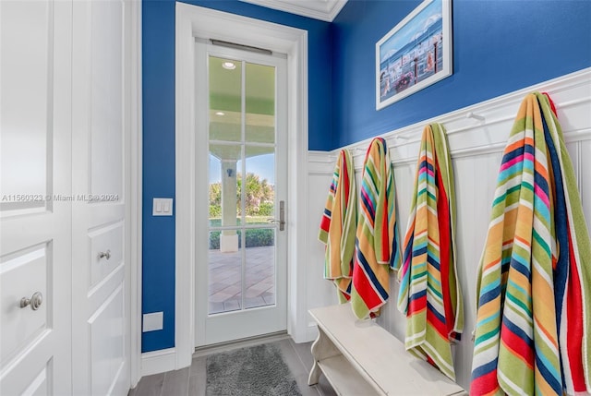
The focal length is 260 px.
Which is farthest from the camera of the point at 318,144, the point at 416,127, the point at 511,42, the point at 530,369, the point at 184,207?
the point at 318,144

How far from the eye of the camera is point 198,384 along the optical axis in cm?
156

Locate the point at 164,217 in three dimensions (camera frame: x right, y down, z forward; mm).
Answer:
(-852, 127, 1688)

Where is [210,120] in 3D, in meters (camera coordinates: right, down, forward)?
(-0.65, -0.59, 1.96)

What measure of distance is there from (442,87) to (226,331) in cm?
209

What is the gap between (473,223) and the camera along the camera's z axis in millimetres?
1008

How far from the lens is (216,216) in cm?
197

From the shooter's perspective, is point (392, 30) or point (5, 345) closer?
point (5, 345)

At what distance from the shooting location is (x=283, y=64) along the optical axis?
2139mm

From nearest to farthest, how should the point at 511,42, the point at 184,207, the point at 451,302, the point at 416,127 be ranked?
the point at 511,42 < the point at 451,302 < the point at 416,127 < the point at 184,207

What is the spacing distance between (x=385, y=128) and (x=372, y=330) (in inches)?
43.9

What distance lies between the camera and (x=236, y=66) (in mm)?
2029

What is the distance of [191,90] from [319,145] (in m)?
0.99

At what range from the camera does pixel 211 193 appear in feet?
6.43

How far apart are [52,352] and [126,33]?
1.58 m

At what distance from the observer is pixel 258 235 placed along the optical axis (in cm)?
208

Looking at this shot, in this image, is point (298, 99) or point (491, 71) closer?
point (491, 71)

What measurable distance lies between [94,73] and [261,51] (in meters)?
1.36

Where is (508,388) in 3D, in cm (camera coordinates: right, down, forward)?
(59, 53, 71)

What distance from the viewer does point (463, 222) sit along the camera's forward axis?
1.05 metres

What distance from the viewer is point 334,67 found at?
2064mm

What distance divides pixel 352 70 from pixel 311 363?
2047mm

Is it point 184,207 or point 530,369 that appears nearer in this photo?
point 530,369
